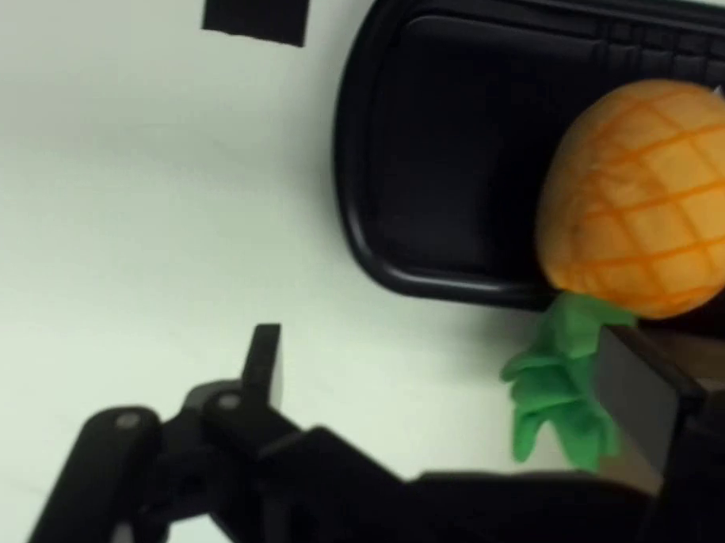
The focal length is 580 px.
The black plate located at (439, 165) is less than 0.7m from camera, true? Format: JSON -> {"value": true}
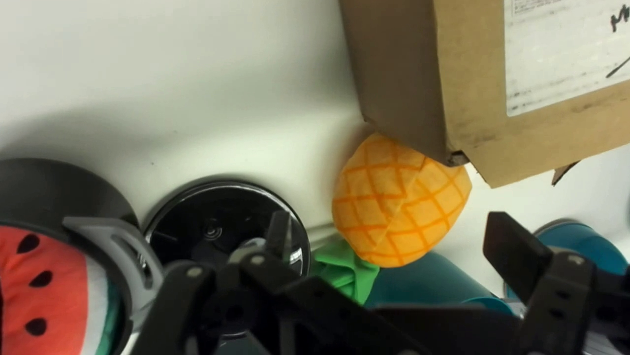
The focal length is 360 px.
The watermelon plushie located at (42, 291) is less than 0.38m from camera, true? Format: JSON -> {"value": true}
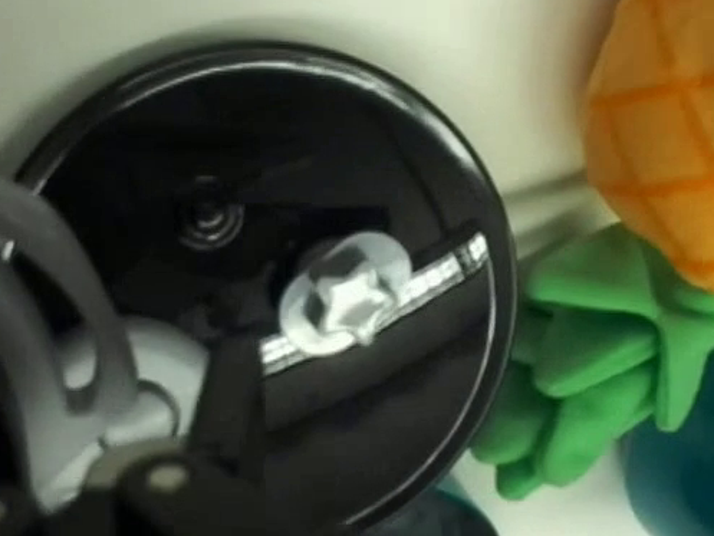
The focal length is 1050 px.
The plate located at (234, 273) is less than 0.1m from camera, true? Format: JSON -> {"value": false}
